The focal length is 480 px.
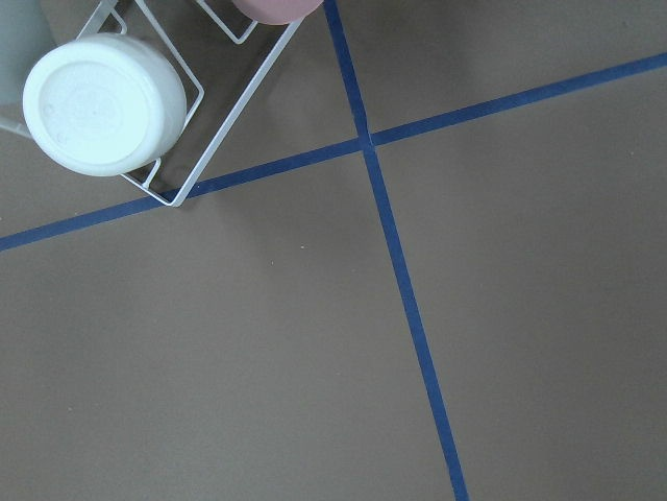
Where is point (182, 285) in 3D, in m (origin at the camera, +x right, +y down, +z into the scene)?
(-0.117, 0.025, 0.374)

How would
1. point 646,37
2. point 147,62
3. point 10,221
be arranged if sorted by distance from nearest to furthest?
point 147,62
point 646,37
point 10,221

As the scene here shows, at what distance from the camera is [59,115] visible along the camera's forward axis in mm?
212

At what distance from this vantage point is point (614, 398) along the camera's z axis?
363 millimetres

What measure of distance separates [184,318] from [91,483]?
152 mm

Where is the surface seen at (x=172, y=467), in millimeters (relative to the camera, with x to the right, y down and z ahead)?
(-126, 167, 379)

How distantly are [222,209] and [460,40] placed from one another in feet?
0.716

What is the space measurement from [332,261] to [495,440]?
183 millimetres

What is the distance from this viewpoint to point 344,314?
370 millimetres

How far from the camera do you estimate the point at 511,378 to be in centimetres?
36.6

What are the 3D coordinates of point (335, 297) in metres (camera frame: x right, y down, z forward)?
(0.001, 0.034, 0.370)

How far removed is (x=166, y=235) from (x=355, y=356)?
0.567 feet

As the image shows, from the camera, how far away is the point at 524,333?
1.195 ft

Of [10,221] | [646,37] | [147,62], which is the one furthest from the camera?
[10,221]

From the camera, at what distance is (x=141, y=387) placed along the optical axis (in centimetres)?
37.8

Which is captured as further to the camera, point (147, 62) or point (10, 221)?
point (10, 221)

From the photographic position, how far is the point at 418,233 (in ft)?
1.200

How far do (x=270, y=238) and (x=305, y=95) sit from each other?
0.111 m

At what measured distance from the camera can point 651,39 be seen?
1.161 ft

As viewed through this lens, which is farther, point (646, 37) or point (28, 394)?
point (28, 394)

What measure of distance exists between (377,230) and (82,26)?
0.275 meters

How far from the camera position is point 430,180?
364 mm
